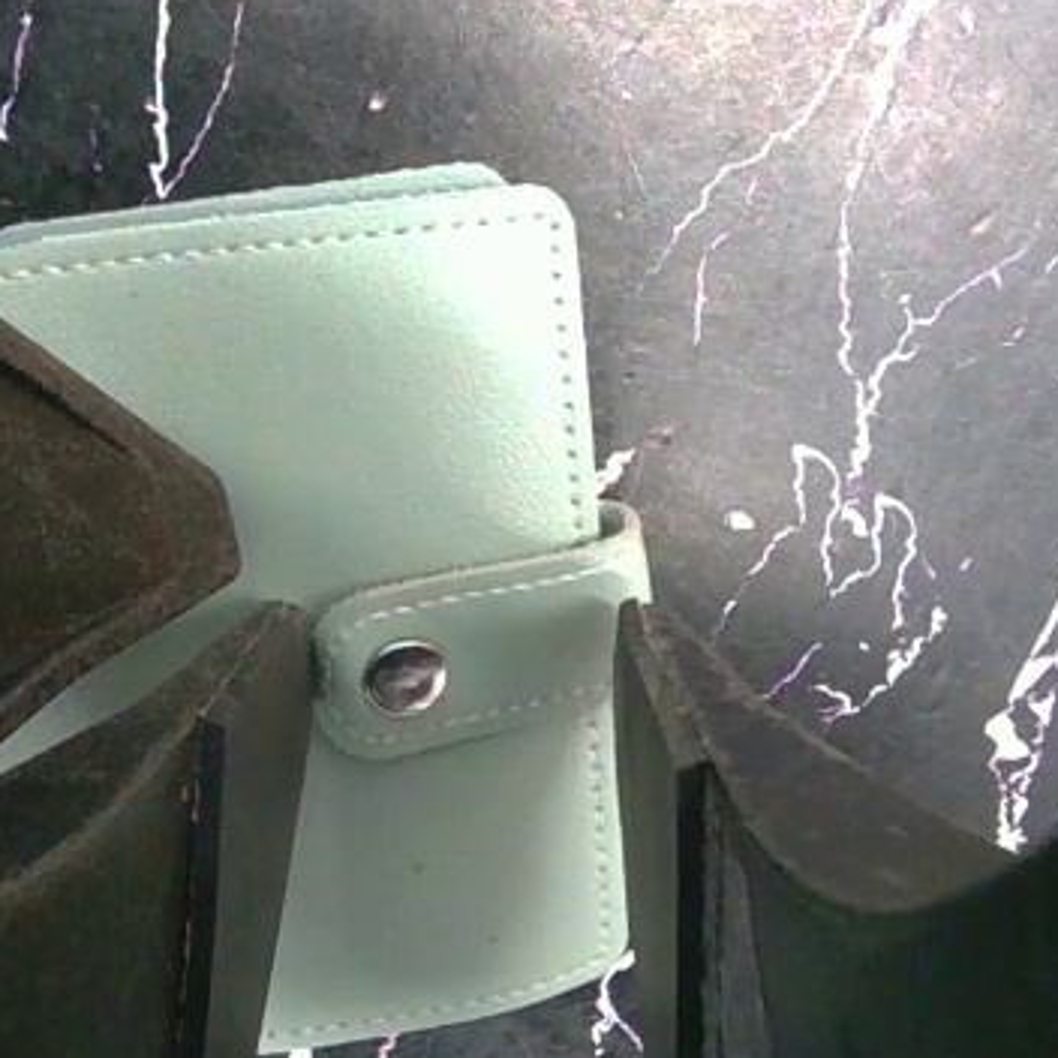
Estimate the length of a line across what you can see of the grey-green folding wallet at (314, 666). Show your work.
Physical size ≈ 10.6 cm
Edges: (252, 196), (363, 1036)
Apparent size = √((363 − 252)² + (1036 − 196)²) = 847 px
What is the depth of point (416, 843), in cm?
16.2
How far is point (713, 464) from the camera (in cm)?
16.4
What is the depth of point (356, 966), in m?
0.165
